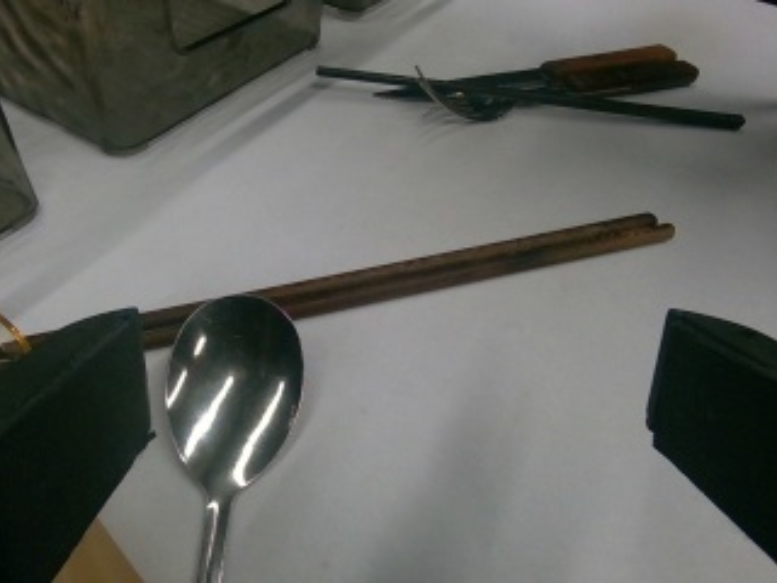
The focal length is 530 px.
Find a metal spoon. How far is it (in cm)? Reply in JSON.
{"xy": [234, 389], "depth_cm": 13.9}
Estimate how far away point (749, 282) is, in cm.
21.0
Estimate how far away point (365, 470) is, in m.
0.14
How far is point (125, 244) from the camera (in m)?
0.18
